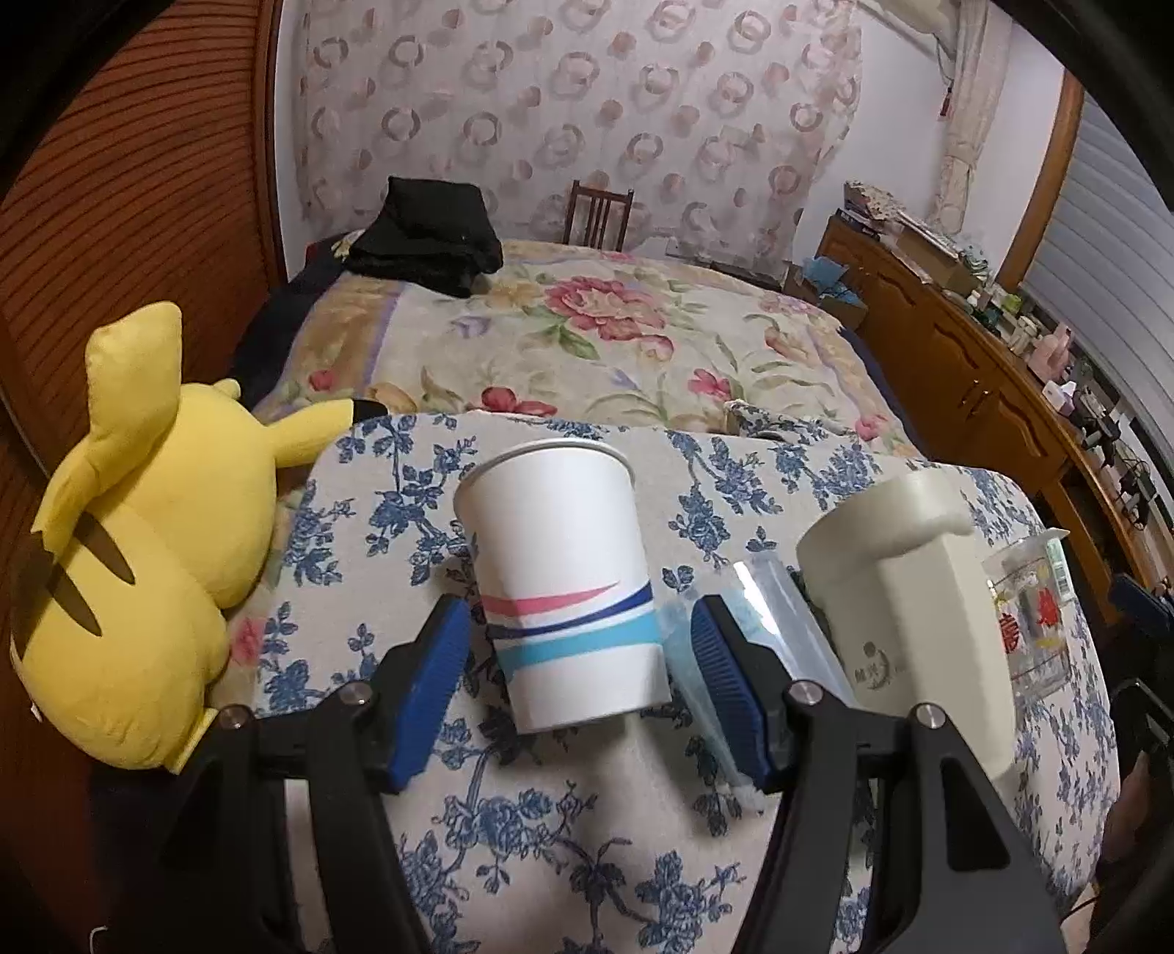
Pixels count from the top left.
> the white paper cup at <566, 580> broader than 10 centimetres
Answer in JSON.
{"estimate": false}
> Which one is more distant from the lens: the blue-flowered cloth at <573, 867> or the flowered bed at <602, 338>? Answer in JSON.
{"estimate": "flowered bed"}
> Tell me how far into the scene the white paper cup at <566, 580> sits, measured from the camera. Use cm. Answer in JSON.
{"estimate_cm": 12.4}
